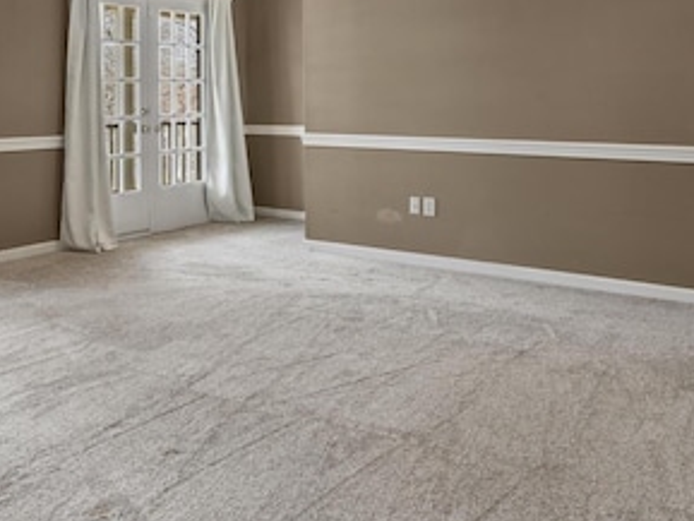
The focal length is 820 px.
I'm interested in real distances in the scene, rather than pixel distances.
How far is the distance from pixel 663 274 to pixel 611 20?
1533 mm

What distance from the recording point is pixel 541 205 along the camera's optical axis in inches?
221

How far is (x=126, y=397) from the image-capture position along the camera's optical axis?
319 centimetres

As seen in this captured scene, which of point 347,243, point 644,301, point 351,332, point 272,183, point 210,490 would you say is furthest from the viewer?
point 272,183

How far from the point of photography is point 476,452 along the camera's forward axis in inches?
116

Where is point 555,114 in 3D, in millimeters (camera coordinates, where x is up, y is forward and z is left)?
(940, 5486, -1285)

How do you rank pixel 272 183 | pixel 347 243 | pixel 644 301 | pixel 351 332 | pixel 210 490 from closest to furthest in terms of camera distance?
pixel 210 490 < pixel 351 332 < pixel 644 301 < pixel 347 243 < pixel 272 183

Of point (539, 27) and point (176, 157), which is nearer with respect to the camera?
point (539, 27)

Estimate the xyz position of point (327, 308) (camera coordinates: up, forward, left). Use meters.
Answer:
(-0.26, 4.73, 0.12)

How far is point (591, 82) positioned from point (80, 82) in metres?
3.56

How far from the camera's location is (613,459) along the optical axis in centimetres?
296

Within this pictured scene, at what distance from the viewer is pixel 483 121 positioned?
5.74 m

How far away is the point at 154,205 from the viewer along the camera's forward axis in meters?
7.14

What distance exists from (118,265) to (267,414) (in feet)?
9.66

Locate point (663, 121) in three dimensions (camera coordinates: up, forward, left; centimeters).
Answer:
(83, 516, -179)

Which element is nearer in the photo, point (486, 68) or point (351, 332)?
point (351, 332)

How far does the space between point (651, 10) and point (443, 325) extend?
2.26m

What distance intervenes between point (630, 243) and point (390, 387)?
8.07 ft

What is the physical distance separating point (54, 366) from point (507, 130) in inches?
135

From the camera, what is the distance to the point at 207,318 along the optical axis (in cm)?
441

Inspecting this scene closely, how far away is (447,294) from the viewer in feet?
17.2

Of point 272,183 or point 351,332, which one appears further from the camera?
point 272,183

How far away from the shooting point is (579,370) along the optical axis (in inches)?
153
